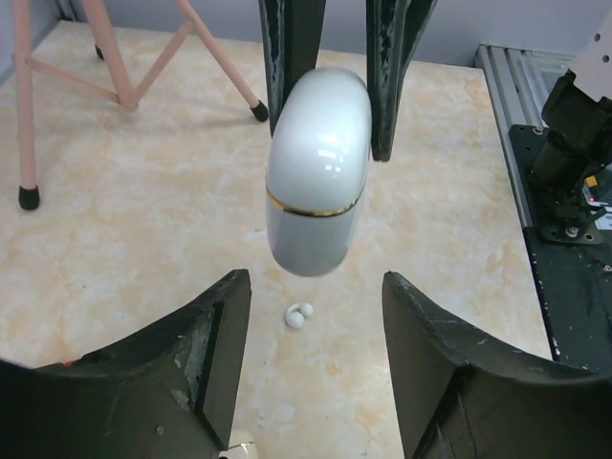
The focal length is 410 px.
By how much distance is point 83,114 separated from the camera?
1.830 ft

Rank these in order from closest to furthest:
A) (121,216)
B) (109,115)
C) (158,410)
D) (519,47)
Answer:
(158,410) → (121,216) → (109,115) → (519,47)

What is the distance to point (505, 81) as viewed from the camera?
64.9 centimetres

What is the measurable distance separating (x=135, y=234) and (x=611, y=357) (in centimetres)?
49.5

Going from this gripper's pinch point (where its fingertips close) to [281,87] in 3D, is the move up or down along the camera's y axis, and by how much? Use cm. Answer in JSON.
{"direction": "up", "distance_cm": 5.7}

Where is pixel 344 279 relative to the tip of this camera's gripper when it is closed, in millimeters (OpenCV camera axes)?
(38, 33, 278)

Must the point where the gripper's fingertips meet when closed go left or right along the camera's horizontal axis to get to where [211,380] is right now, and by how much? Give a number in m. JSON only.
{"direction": "left", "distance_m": 0.027}

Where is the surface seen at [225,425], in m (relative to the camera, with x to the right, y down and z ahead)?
(-0.025, 0.059, 0.125)

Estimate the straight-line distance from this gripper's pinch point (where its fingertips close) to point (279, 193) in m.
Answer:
0.068

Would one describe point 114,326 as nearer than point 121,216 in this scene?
Yes

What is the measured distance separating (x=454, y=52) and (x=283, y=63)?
0.725 m

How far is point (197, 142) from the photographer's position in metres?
0.535

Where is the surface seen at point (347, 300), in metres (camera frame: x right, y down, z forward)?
(0.042, 0.071, 0.414)

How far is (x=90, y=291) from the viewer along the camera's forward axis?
0.406 metres

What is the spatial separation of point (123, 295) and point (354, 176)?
1.230 ft

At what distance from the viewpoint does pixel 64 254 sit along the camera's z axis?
42.8 cm

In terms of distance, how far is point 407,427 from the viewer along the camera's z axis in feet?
0.353

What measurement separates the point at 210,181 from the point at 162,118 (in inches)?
5.44

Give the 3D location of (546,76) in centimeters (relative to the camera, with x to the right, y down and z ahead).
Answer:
(39.4, -25.1, 66.4)

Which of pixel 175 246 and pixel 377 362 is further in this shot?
pixel 175 246

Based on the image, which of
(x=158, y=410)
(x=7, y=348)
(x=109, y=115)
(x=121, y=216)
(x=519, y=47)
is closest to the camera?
(x=158, y=410)

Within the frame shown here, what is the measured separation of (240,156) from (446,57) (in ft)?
1.470

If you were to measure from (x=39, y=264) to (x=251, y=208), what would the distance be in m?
0.223

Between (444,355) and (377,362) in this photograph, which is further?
(377,362)

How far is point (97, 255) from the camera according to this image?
1.411 ft

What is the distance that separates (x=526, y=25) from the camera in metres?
0.674

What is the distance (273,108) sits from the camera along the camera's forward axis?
0.113 m
